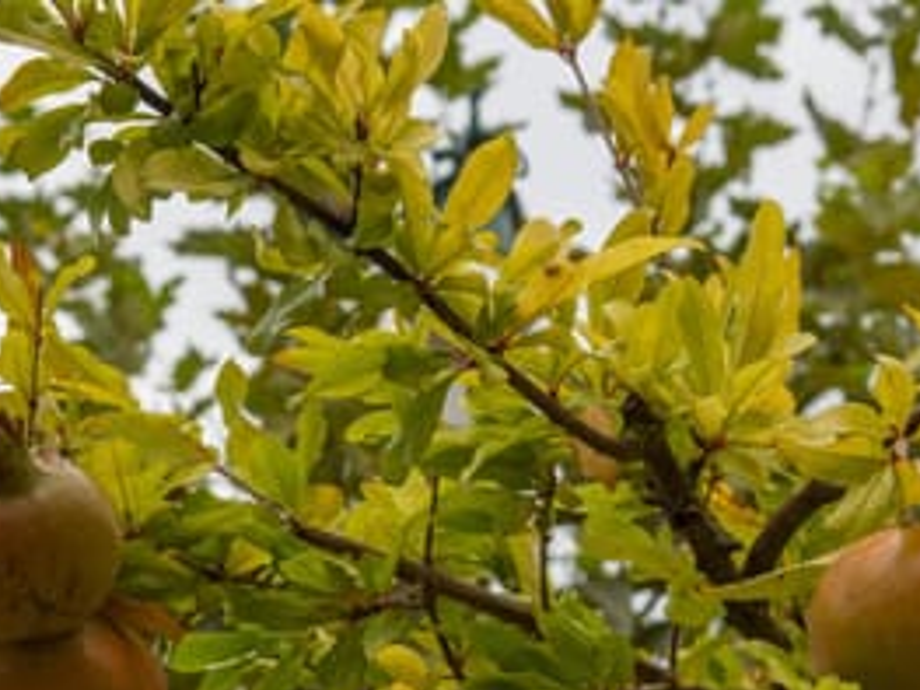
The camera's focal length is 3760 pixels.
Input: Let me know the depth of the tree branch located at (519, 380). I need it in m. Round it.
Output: Maybe 1.4 m.
